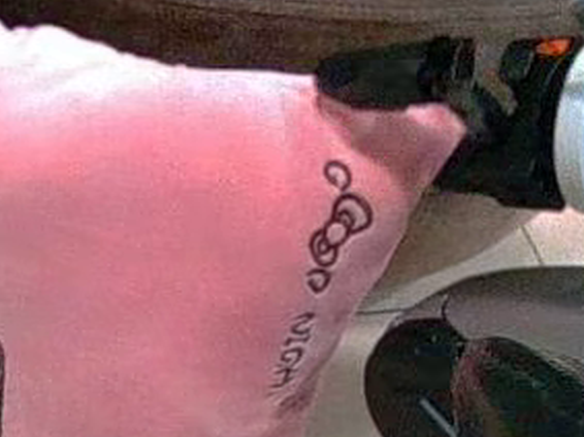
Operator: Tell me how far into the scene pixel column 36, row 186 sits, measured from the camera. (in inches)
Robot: 13.9 inches
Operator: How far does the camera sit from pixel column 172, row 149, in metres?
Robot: 0.361 metres
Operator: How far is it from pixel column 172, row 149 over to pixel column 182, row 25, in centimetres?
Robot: 9.1 centimetres
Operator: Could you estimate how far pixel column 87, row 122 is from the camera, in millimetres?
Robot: 353 millimetres
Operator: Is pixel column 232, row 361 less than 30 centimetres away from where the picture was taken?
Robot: no
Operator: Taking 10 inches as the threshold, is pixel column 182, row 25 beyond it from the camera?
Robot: yes
